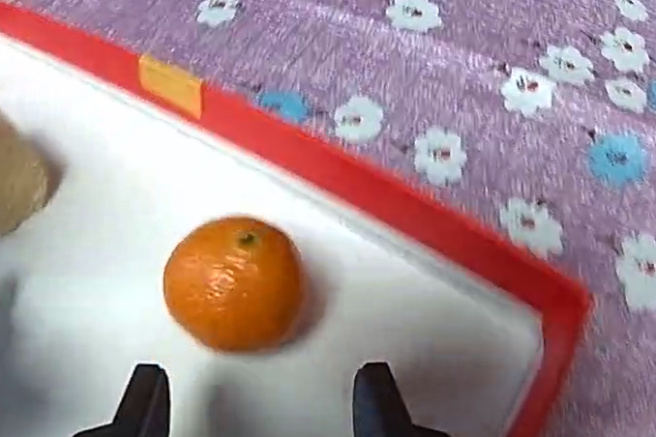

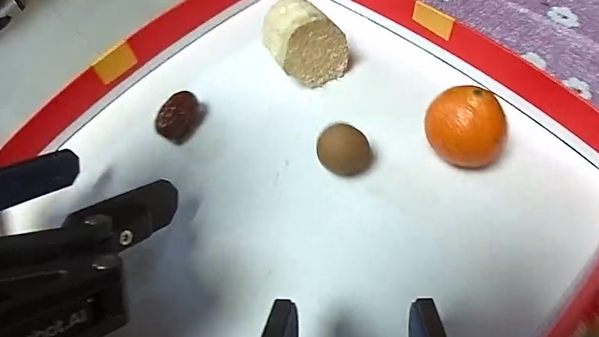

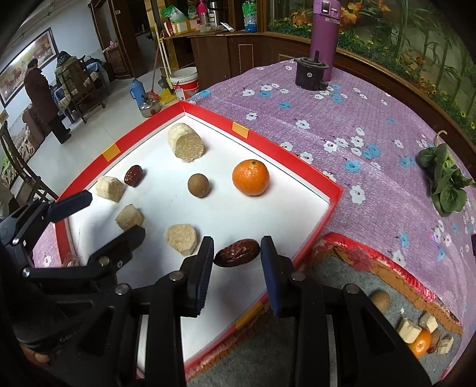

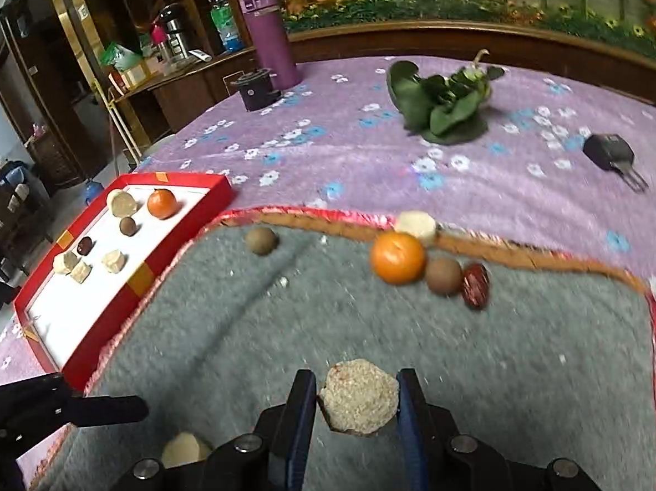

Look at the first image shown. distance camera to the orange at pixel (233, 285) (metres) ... 0.13
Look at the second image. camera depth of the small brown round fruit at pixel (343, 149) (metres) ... 0.17
